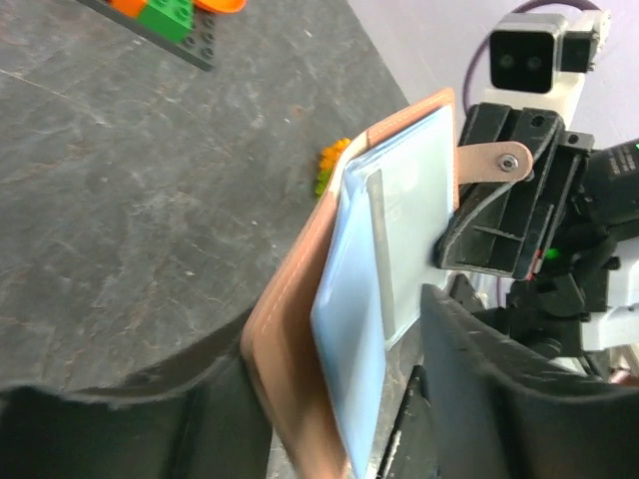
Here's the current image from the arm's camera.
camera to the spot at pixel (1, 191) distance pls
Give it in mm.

229 millimeters

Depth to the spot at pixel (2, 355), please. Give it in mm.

209 millimeters

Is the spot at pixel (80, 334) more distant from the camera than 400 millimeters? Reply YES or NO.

NO

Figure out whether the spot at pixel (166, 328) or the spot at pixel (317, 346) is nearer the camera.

the spot at pixel (317, 346)

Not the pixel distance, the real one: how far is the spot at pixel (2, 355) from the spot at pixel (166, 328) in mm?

78 millimeters

